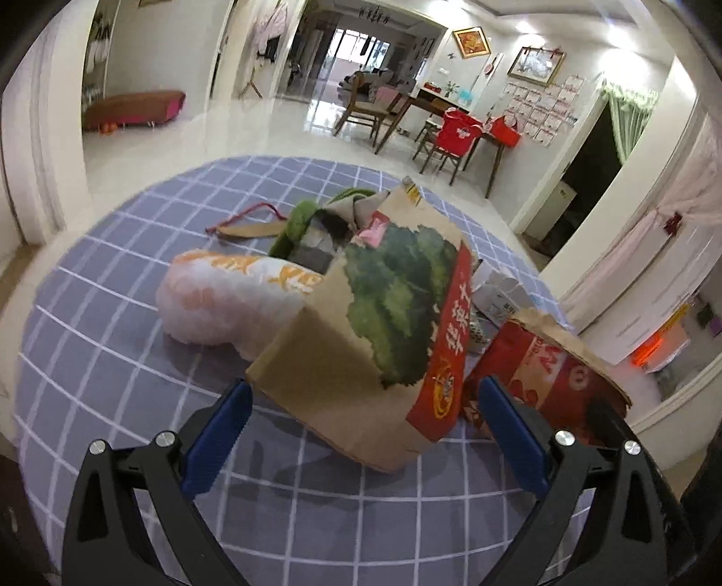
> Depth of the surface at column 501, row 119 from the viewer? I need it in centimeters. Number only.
238.1
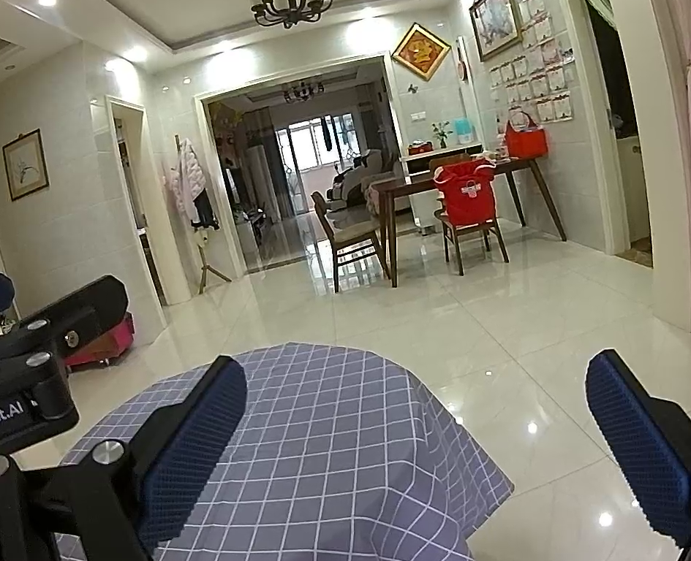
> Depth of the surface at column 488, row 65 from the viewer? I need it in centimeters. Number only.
368.7
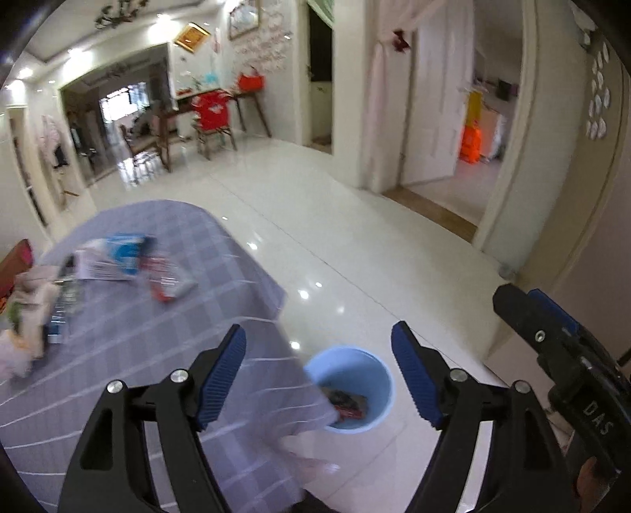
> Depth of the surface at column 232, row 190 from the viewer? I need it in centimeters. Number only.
182.3
